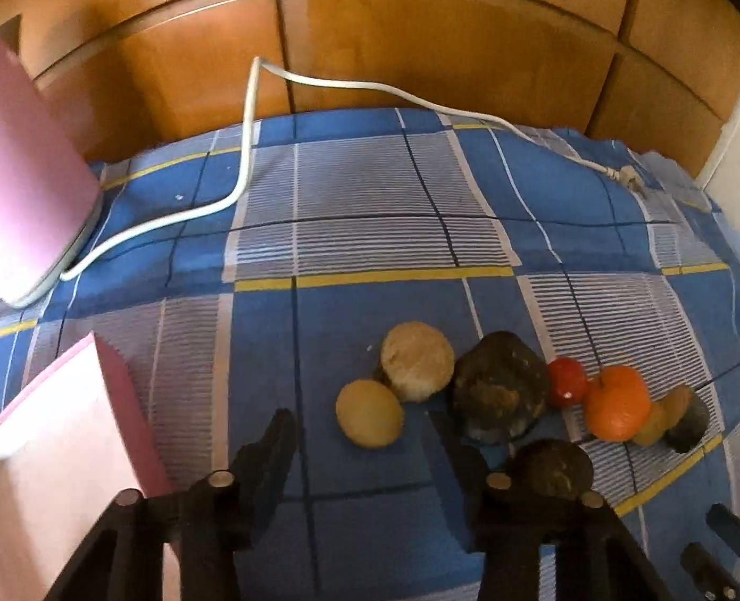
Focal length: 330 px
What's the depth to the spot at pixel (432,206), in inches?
8.5 in
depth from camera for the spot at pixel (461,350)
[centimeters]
15.8 cm
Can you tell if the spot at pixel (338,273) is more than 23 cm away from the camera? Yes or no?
No
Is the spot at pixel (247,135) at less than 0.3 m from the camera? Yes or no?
Yes
